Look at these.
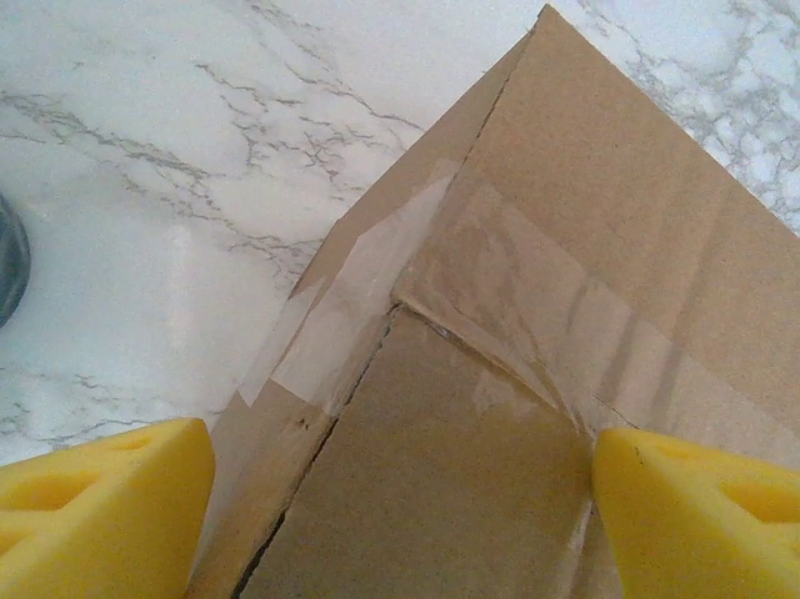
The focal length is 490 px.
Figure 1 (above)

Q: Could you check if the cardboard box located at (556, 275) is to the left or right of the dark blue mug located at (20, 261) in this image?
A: Right
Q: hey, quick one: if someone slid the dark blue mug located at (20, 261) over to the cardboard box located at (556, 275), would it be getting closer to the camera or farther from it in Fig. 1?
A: Closer
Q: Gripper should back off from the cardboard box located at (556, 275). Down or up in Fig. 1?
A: Down
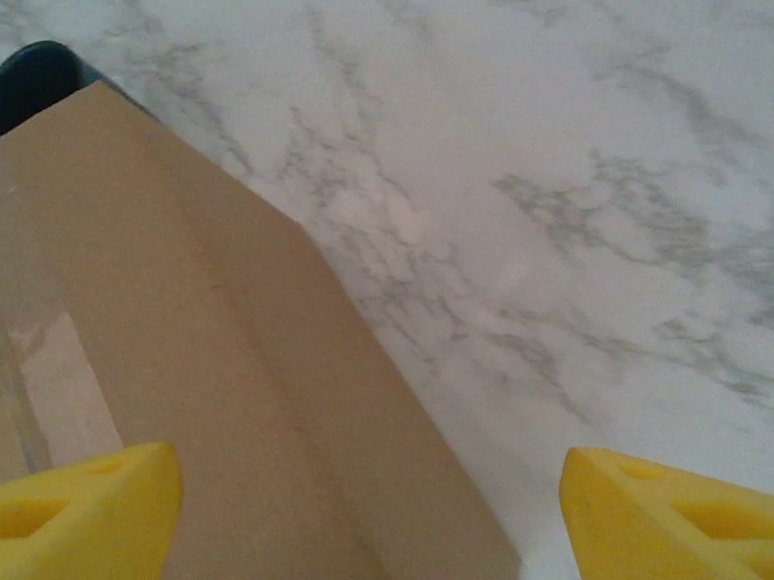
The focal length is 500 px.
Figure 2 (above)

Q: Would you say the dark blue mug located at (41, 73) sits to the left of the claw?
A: Yes
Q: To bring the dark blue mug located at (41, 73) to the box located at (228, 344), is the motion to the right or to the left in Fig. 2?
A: Right
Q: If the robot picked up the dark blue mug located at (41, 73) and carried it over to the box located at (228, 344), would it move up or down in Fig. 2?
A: Down
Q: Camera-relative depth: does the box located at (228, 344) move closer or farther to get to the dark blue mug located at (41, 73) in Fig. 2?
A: Farther
